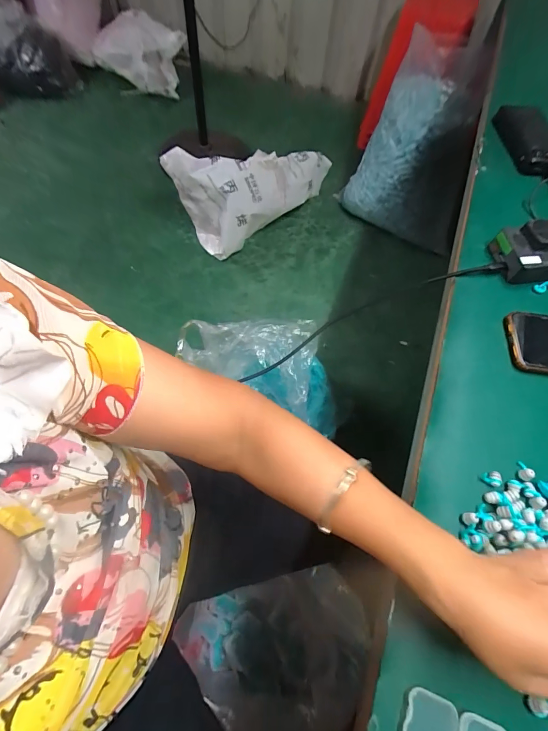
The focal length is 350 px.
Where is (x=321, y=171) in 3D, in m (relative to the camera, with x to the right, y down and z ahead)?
(0.192, -0.784, 1.395)

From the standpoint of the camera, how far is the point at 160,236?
1.486m

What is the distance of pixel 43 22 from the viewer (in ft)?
5.761

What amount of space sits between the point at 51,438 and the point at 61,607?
0.405ft

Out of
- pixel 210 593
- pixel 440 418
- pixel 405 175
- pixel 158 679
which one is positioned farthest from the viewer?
pixel 405 175

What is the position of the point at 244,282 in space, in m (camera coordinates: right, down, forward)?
(-0.114, -0.324, 1.349)

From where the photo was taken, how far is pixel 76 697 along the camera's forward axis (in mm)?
251

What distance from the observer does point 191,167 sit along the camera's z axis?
1180 millimetres

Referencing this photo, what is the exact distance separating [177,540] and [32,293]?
31.4 cm

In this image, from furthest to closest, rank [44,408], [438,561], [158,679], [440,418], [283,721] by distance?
[283,721]
[158,679]
[440,418]
[438,561]
[44,408]

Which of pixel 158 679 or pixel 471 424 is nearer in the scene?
pixel 471 424

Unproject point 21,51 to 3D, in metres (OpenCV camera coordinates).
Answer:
(-1.231, -1.530, 1.683)

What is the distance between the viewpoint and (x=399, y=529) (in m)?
0.254

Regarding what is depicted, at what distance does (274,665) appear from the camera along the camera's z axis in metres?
0.670

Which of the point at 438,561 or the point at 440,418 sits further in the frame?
the point at 440,418

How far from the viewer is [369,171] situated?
4.181 feet

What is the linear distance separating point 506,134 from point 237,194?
0.821 metres

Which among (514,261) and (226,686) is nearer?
(514,261)

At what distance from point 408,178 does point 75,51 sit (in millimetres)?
1873

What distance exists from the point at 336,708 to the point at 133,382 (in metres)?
0.755

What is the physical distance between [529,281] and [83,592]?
585mm

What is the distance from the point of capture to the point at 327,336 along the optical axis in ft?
4.019

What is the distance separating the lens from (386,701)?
0.269 m
